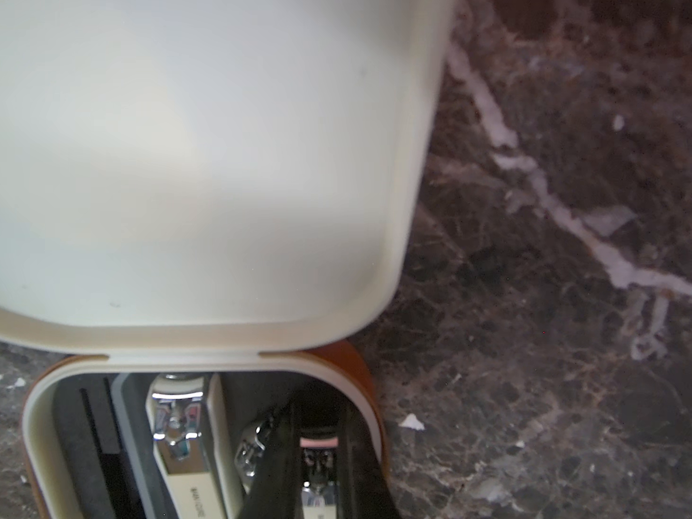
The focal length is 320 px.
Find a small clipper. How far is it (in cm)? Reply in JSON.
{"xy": [177, 411], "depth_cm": 8.8}
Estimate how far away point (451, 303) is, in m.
0.100
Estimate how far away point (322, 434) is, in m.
0.093
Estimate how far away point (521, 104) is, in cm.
8.4
